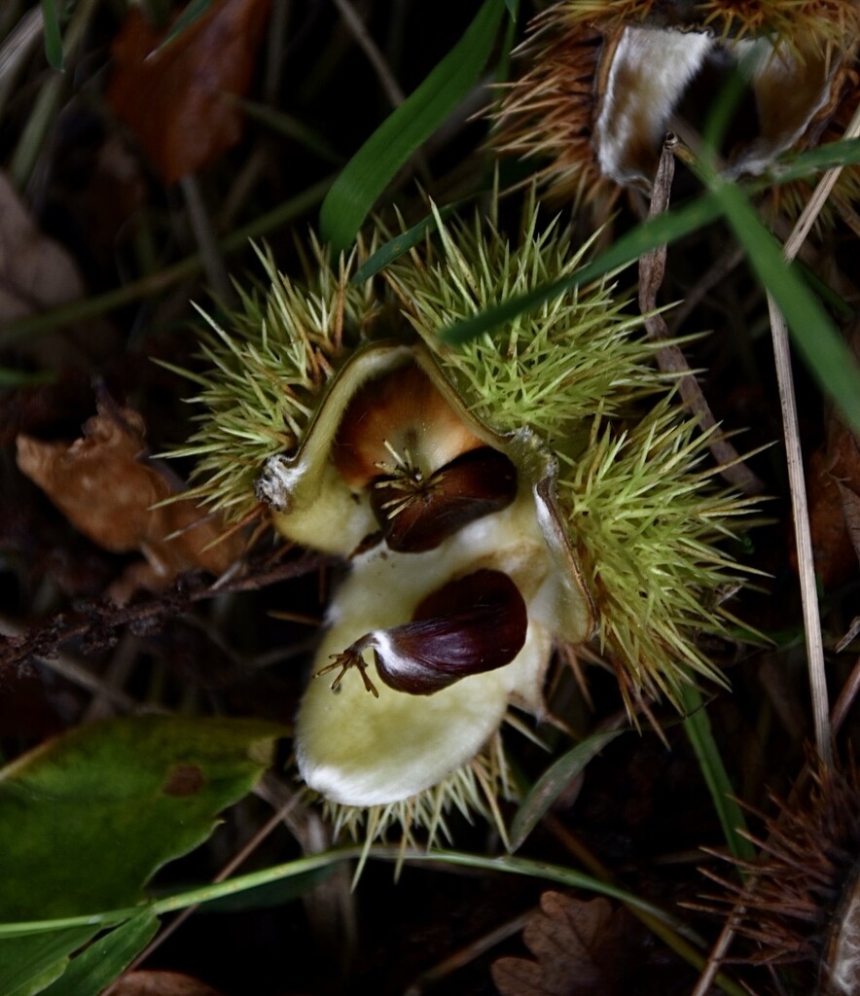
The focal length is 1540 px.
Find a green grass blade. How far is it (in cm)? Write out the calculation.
Location: (592, 268)
Edge pixels: (444, 340), (719, 201)
Size in the image = sqrt((719 - 444)^2 + (340 - 201)^2) = 308 px
Actual size ≈ 4.3 cm
Distance = focal length * actual size / size in the image = 1540 * 4.3 / 308 = 21.5 cm
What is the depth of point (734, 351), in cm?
28.5
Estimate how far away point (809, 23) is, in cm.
23.6
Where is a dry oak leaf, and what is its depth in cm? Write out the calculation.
Location: (126, 498)
Edge pixels: (21, 434), (224, 570)
Size in the image = sqrt((224 - 21)^2 + (570 - 434)^2) = 244 px
Actual size ≈ 4.5 cm
Distance = focal length * actual size / size in the image = 1540 * 4.5 / 244 = 28.4 cm
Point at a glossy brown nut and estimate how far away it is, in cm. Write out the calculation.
Location: (398, 429)
Edge pixels: (334, 445), (455, 413)
Size in the image = sqrt((455 - 334)^2 + (445 - 413)^2) = 125 px
Actual size ≈ 2.1 cm
Distance = focal length * actual size / size in the image = 1540 * 2.1 / 125 = 25.9 cm
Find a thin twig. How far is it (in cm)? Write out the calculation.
Location: (671, 351)
Edge pixels: (665, 142), (740, 489)
Size in the image = sqrt((740 - 665)^2 + (489 - 142)^2) = 355 px
Actual size ≈ 6.0 cm
Distance = focal length * actual size / size in the image = 1540 * 6.0 / 355 = 26.0 cm
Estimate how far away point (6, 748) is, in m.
0.295
